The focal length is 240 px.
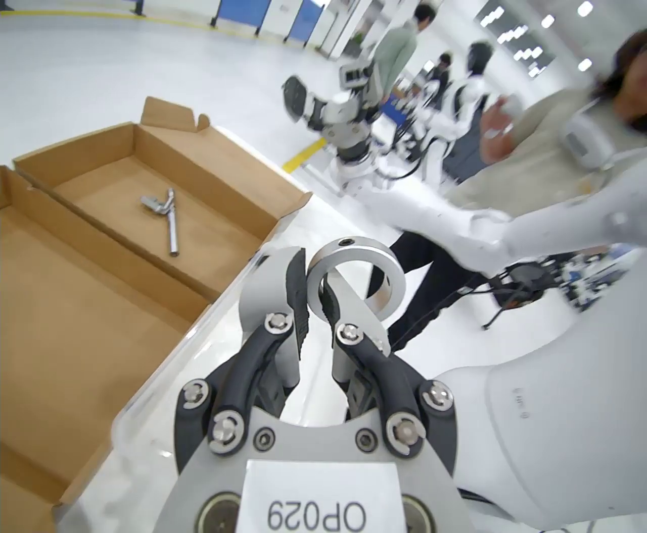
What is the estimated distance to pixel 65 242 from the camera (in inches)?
11.86

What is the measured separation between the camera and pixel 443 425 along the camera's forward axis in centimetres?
6.4

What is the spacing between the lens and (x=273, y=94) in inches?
112.53

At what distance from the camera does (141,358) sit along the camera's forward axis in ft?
0.916

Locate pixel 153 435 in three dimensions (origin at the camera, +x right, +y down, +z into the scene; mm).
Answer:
(-171, 175, 245)

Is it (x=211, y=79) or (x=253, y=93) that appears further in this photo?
(x=253, y=93)

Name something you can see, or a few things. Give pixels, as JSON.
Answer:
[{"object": "round metal ring", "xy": [391, 282]}]

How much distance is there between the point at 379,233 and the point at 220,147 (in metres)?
1.999

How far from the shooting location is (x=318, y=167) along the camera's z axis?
2361 millimetres

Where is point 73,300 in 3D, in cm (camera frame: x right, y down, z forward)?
(-29.0, 3.4, 27.4)

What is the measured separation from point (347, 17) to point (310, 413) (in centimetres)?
694.2

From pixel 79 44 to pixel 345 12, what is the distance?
5295 millimetres

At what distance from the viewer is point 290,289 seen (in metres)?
0.109

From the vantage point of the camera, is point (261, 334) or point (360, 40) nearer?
point (261, 334)

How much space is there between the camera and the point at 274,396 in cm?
8.5

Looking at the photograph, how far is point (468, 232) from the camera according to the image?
0.496 metres

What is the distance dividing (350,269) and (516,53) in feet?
22.925

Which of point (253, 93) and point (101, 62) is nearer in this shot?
point (101, 62)
